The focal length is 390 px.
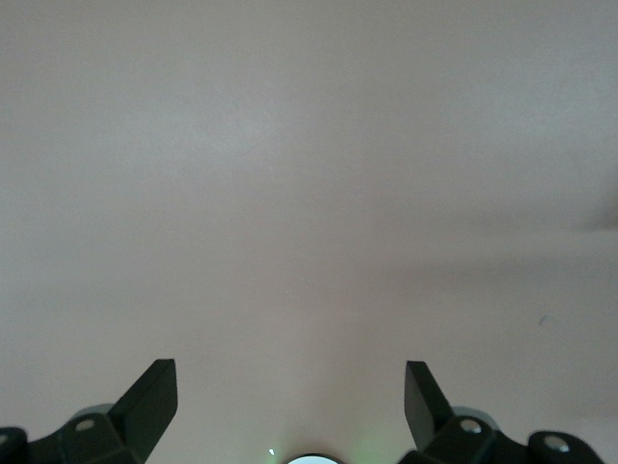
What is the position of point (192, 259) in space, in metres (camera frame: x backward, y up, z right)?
(-0.642, -0.046, -0.193)

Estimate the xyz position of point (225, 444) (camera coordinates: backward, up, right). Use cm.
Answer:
(-69.9, -38.7, -15.2)

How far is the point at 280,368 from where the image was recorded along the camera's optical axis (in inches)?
26.08

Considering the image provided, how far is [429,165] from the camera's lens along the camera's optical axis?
1.909 feet

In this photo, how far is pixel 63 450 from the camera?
0.10m

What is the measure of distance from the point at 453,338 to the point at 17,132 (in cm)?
78.3

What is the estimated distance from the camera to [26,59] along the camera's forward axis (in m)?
0.61

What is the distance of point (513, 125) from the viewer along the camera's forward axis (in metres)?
0.56

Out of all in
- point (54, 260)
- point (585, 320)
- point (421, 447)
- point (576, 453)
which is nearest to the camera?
point (576, 453)

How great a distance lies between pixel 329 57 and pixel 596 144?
0.41 m

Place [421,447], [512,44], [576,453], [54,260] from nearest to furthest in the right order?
[576,453]
[421,447]
[512,44]
[54,260]

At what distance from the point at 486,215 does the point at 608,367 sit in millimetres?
324

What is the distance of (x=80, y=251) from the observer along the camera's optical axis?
2.161ft

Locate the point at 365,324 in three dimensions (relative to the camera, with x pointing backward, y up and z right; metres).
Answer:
(-0.634, -0.152, 0.093)

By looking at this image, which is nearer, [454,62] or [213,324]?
[454,62]

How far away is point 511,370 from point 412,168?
37.2 cm

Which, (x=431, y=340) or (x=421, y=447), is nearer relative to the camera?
(x=421, y=447)

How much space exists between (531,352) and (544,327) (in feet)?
0.15

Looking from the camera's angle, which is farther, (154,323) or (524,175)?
(154,323)

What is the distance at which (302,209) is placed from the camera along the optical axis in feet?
2.00

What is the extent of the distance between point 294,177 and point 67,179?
375mm

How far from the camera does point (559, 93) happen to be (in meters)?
0.55

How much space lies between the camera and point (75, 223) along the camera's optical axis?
2.135 ft
